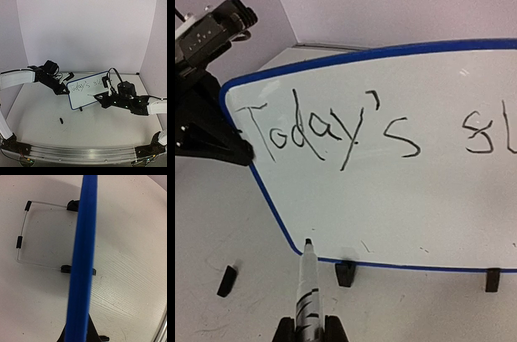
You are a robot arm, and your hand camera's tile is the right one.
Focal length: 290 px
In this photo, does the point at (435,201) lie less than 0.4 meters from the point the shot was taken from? yes
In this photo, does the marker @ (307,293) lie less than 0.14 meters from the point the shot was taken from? yes
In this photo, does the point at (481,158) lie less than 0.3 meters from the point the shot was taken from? yes
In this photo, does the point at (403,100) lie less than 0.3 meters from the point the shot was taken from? yes
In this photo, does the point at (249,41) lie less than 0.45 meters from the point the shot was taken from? no
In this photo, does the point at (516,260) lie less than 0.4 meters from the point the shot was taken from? yes
